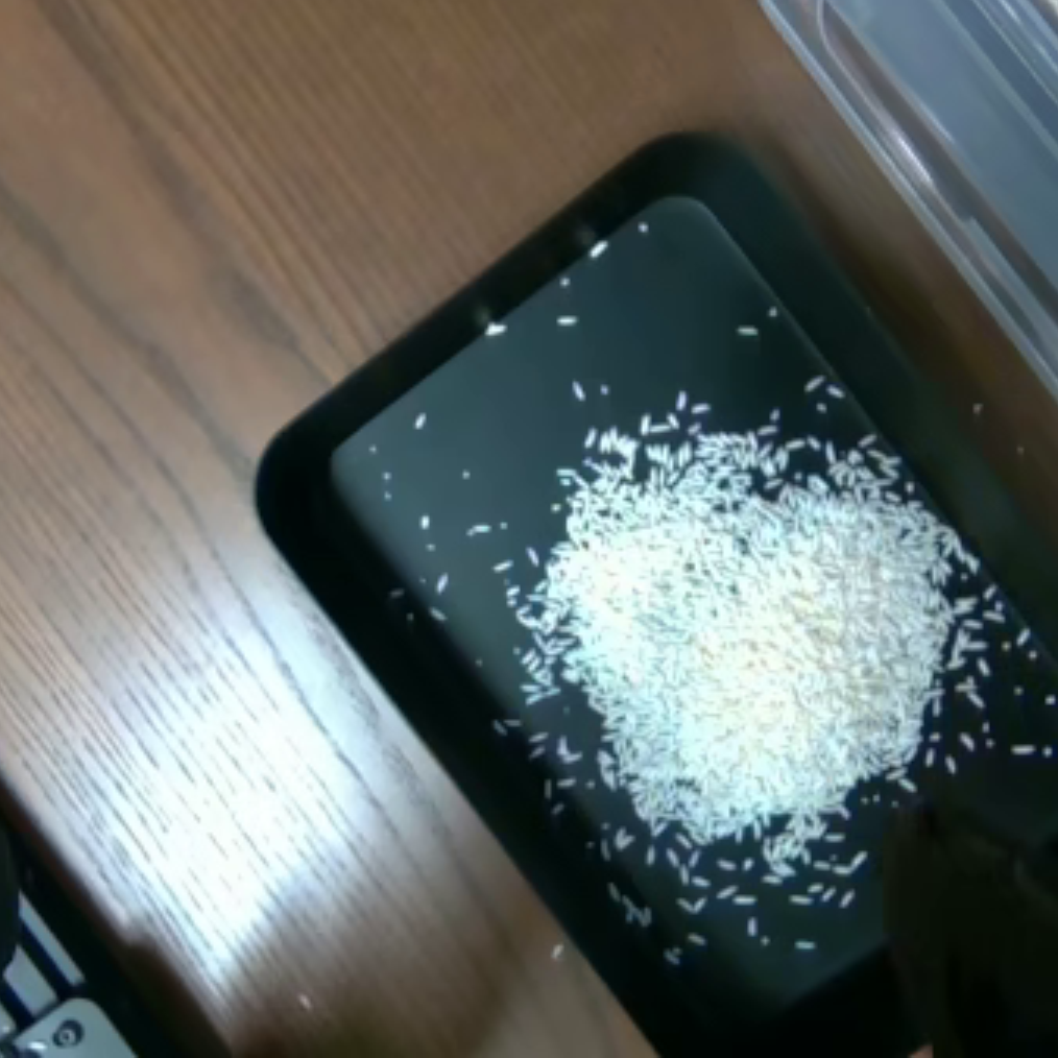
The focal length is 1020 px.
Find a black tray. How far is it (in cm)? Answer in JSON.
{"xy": [671, 292], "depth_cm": 34.2}
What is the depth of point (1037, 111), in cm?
32.3
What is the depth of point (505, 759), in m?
0.358
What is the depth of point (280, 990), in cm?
37.7
